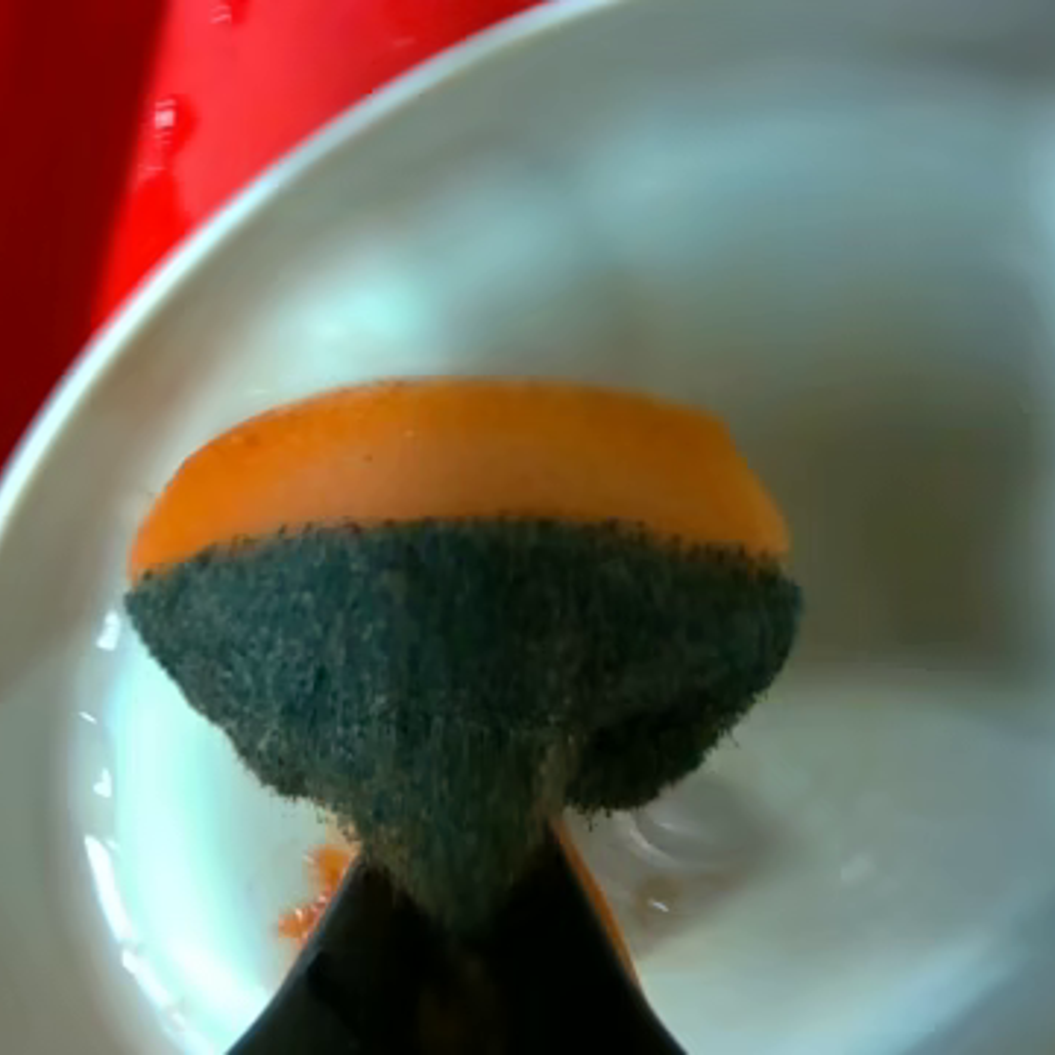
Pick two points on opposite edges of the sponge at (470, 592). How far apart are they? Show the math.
Actual span: about 5.8 cm
Endpoints: (243, 758), (710, 418)
Span in the image = sqrt((710 - 243)^2 + (758 - 418)^2) = 578 px
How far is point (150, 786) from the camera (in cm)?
10.8
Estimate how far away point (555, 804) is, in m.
0.078
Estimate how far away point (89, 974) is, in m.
0.115
